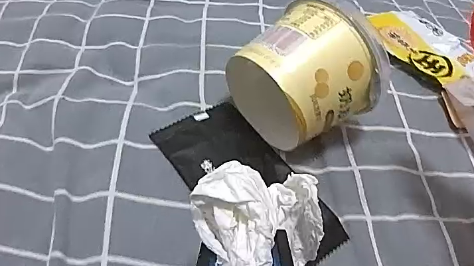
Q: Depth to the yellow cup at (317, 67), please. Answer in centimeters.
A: About 21.2 cm from the camera.
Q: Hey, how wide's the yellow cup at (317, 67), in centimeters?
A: Around 9.4 cm, I'd say.
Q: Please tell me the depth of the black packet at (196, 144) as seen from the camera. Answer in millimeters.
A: Its depth is about 239 mm.
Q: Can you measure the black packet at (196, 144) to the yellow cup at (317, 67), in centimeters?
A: approx 8.3 cm
